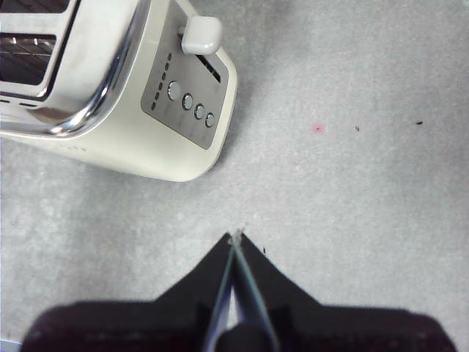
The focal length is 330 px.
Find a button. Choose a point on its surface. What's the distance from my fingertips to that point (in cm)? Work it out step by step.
Where the fingertips would meet: pixel (239, 238), depth ≈ 13.4 cm
Button: pixel (174, 91), depth ≈ 25.1 cm
Ahead = object depth - fingertip depth = 25.1 - 13.4 = 11.7 cm
Right of the fingertips ≈ -5.0 cm
Down from the fingertips ≈ -8.9 cm
Straight-line distance = √(ahead² + right² + down²) = √(11.7² + (-5.0)² + (-8.9)²) = 15.5 cm
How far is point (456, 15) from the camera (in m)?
0.311
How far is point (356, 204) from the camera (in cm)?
31.0
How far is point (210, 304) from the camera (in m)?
0.077
